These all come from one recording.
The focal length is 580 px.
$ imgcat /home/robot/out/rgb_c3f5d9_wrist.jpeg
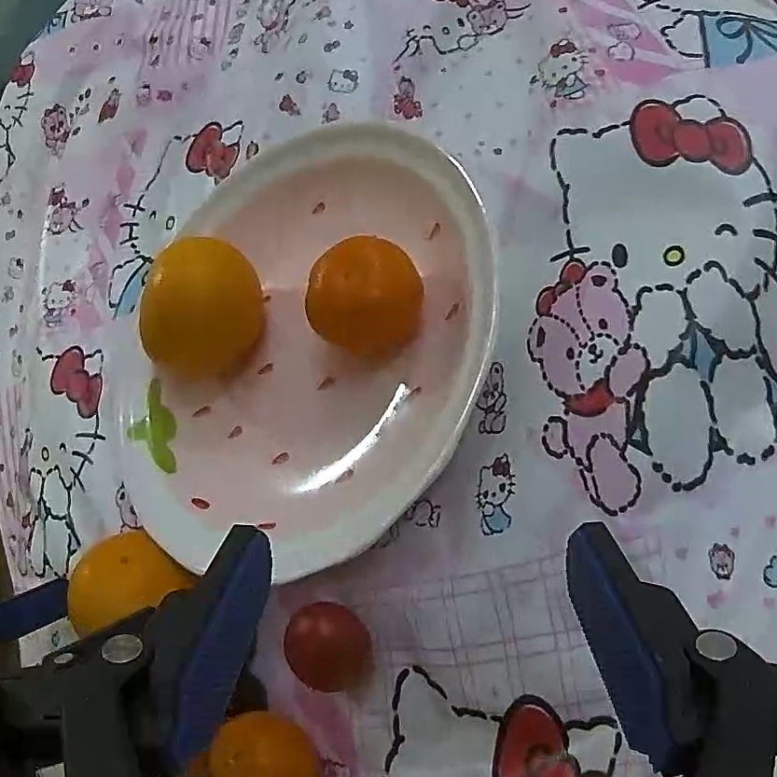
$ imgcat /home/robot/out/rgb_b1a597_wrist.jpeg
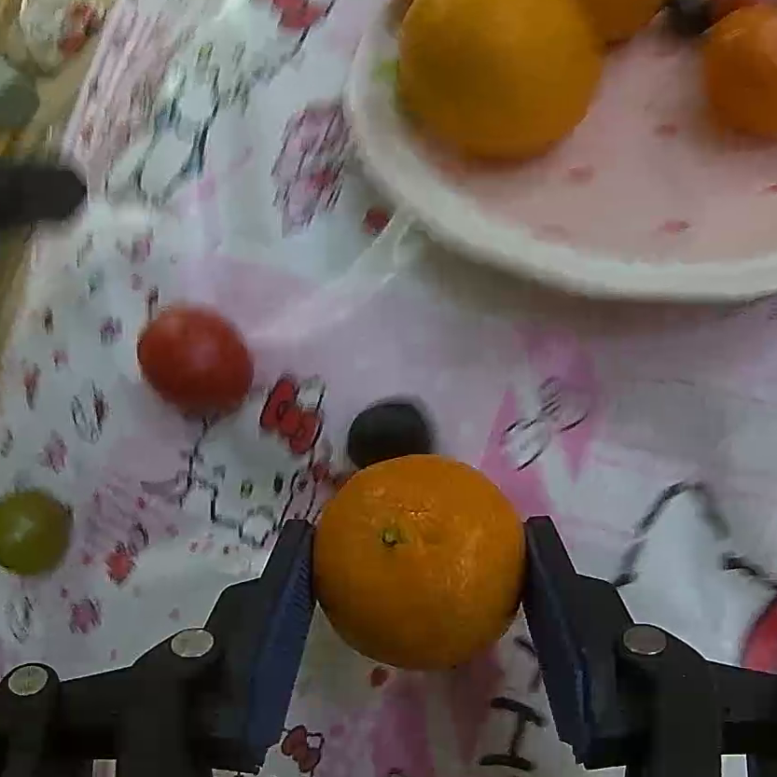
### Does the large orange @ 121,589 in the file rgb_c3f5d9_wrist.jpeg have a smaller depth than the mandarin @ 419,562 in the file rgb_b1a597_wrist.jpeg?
no

